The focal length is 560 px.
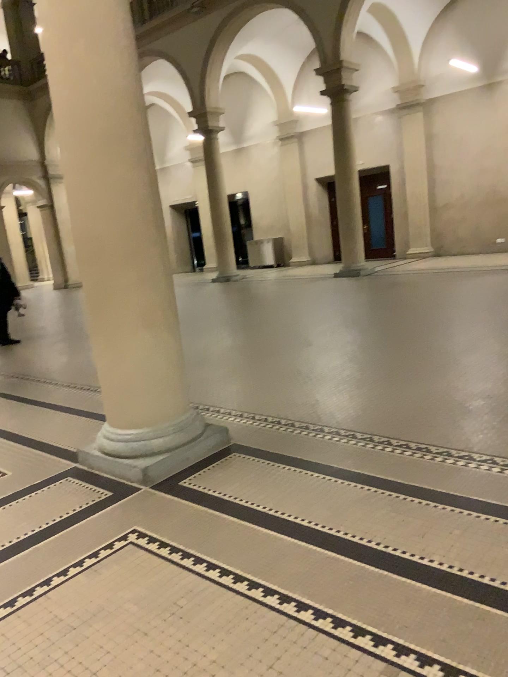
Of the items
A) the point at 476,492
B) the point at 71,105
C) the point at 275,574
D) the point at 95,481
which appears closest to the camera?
the point at 275,574

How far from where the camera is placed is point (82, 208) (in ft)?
10.6

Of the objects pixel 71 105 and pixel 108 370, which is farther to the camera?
pixel 108 370

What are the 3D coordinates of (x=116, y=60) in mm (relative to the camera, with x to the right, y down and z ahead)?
(-751, -1489, 3102)

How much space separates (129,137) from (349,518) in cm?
235

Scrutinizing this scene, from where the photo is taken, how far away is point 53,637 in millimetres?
2062

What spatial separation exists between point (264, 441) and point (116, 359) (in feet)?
3.68

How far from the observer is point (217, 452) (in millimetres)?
3641

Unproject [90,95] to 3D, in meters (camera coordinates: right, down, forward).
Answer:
(-0.89, -1.30, 3.09)

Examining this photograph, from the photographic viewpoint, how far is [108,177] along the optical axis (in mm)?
3172

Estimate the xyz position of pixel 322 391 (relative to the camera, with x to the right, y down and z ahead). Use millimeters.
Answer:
(573, 494, 4609)

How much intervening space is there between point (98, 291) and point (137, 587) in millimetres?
1682

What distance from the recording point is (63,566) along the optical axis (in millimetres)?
2514

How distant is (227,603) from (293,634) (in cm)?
31

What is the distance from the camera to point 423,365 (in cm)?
495

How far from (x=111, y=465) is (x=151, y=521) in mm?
764

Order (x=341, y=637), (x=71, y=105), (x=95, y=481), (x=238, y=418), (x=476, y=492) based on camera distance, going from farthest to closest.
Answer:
(x=238, y=418) > (x=95, y=481) > (x=71, y=105) > (x=476, y=492) > (x=341, y=637)

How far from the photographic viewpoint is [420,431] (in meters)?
3.60

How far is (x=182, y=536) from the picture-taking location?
2.65 m

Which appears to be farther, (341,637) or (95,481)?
(95,481)

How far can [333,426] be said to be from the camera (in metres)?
3.85

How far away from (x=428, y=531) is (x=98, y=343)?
2084 millimetres

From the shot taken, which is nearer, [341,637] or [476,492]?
[341,637]
